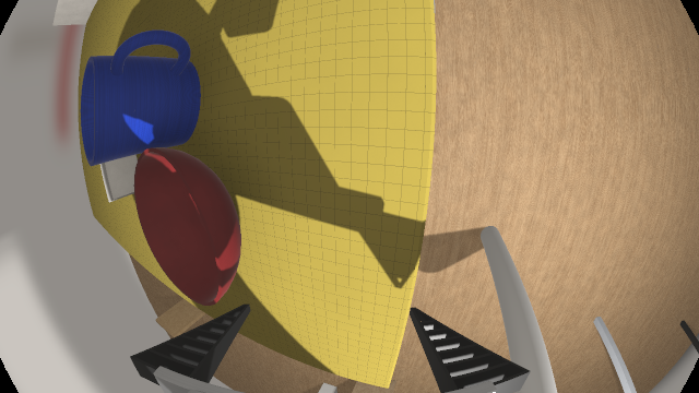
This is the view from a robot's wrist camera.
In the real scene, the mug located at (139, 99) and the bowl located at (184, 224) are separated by 130 mm, point to point.
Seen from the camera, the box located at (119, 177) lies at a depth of 207 mm.
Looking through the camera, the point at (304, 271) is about 172 mm away.
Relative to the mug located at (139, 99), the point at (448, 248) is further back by 922 mm.
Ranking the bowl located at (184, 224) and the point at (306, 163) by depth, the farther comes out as the bowl located at (184, 224).
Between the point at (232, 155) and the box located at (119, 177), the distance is 213 mm.
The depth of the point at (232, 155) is 165 mm.
